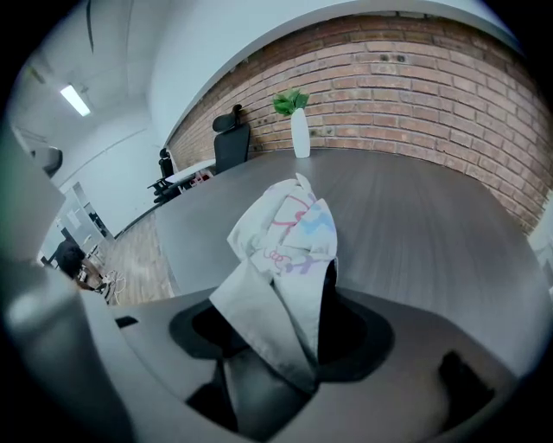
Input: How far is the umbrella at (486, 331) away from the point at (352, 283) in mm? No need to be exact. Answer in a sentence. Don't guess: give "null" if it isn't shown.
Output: null
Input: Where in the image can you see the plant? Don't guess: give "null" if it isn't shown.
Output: (300, 131)
